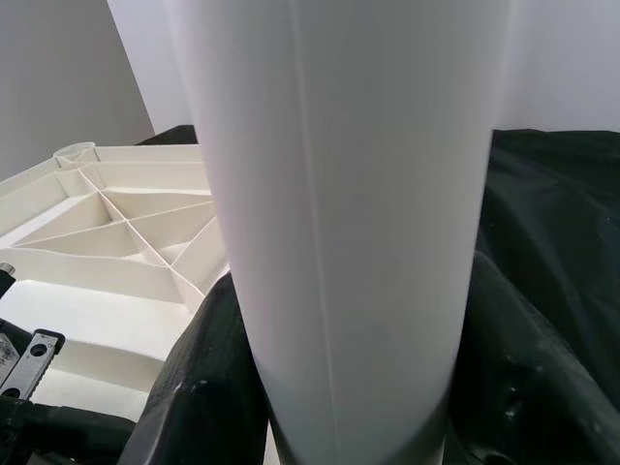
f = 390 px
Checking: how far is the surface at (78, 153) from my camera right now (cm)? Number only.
44.6
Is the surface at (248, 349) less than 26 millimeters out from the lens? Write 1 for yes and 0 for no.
0
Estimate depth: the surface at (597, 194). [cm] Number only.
29.8
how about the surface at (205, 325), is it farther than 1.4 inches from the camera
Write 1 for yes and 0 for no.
1
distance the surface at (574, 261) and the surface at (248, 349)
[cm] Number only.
24.1
